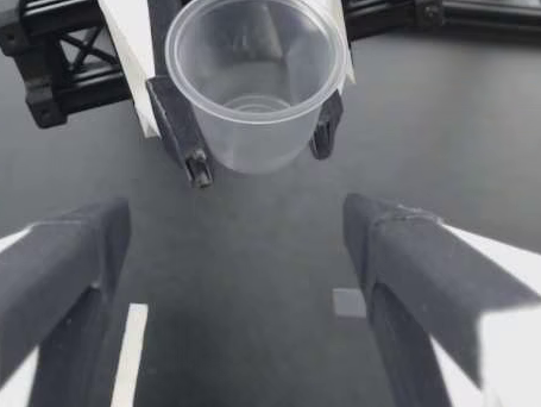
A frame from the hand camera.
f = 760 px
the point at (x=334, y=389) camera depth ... 33.4 centimeters
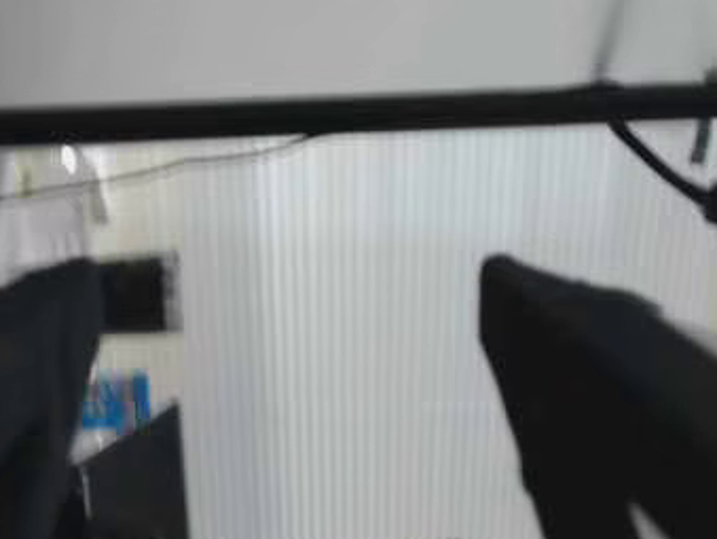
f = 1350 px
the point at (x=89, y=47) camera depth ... 84.4 centimeters
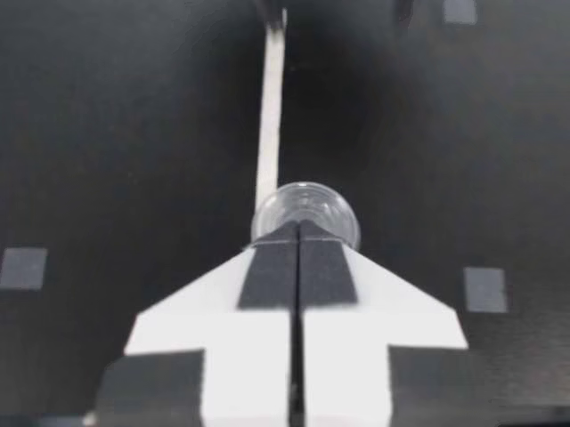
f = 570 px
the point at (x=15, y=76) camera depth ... 28.7 centimeters
